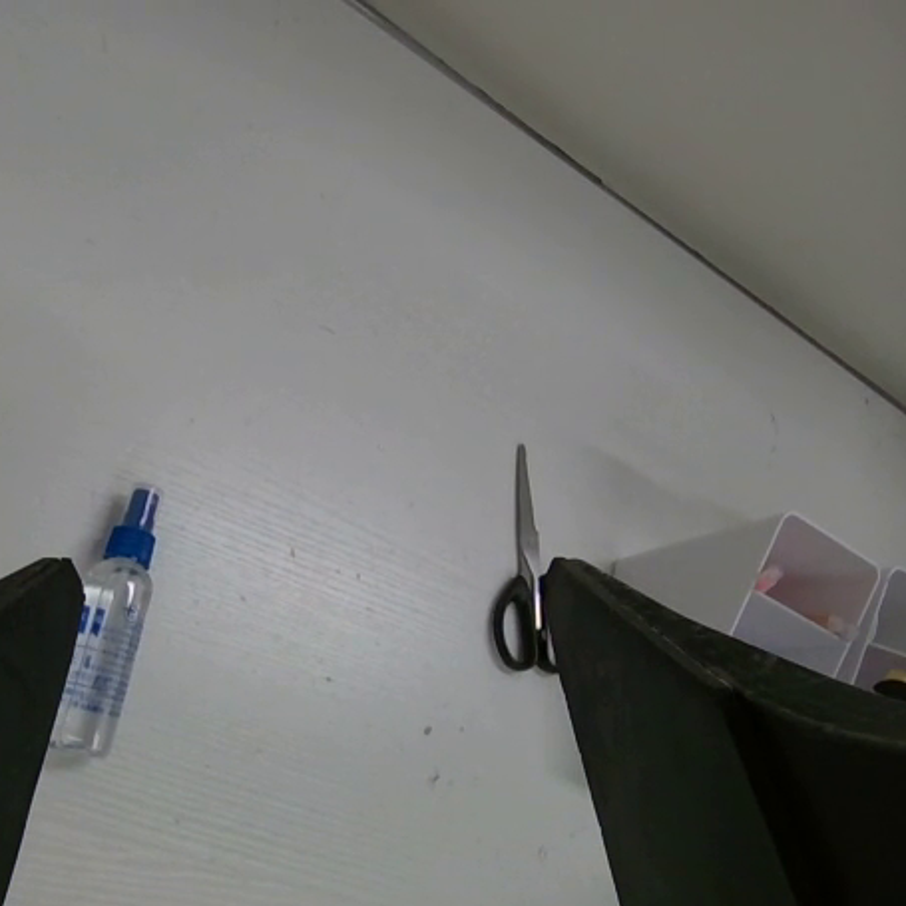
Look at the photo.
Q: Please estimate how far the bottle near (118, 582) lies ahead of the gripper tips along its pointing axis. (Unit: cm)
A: 11.9 centimeters.
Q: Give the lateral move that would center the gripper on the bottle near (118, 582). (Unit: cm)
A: 10.1 centimeters left.
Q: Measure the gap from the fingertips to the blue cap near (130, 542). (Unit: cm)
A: 24.8 centimeters.
